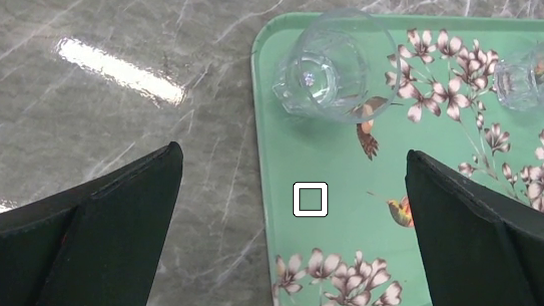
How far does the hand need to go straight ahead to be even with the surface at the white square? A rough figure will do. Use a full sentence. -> Measured along the approach axis, the fingertips are short of the surface at the white square by 85 mm.
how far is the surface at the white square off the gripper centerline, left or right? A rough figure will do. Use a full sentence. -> For the fingers to line up with the surface at the white square, the hand should shift 7 mm to the right.
